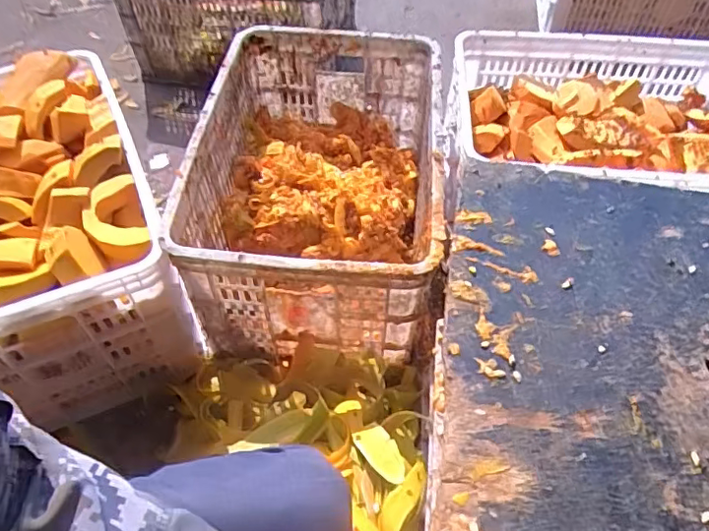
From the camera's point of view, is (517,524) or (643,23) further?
(643,23)

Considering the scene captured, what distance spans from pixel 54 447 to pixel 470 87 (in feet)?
3.299

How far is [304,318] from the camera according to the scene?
0.801 meters

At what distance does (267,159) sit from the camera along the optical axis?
3.273ft

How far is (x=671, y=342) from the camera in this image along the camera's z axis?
0.618 metres

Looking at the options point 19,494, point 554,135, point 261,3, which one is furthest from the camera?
point 261,3

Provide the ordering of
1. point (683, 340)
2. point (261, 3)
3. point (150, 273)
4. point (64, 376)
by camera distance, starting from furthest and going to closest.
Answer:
point (261, 3)
point (64, 376)
point (150, 273)
point (683, 340)

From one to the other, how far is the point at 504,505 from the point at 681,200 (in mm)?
508

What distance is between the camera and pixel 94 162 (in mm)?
776

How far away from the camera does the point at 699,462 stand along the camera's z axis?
53.5 centimetres

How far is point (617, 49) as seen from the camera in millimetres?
1070

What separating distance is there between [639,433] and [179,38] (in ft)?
4.268

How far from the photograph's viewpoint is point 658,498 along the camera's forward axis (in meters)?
0.513

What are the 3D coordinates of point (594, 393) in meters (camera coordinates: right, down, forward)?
(0.250, 0.134, 0.577)

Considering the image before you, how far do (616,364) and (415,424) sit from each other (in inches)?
11.59

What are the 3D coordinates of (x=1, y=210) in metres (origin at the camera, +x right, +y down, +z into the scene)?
(-0.488, -0.075, 0.766)

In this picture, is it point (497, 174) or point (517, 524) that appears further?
point (497, 174)

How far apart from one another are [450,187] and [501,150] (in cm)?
12.9

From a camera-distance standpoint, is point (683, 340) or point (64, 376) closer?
point (683, 340)

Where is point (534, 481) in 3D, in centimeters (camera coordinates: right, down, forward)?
(16.9, 20.3, 52.1)

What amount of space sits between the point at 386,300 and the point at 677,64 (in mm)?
799

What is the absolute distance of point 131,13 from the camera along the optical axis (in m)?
1.377

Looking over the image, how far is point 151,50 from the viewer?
1.432m
